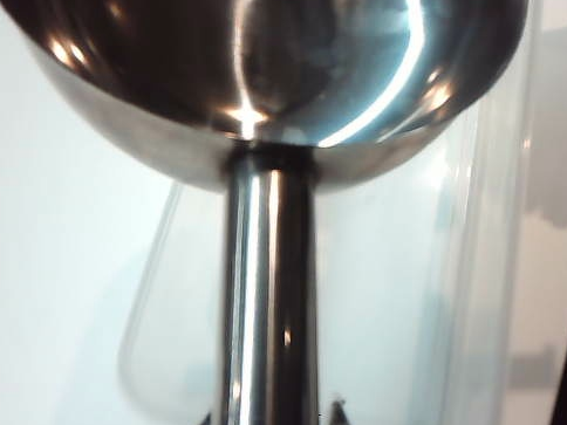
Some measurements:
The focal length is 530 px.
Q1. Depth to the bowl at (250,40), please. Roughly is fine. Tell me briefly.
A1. 19 cm from the camera.

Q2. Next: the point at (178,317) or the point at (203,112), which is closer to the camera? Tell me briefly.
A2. Should be the point at (203,112).

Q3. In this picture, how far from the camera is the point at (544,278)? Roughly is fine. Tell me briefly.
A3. 29 cm or so.

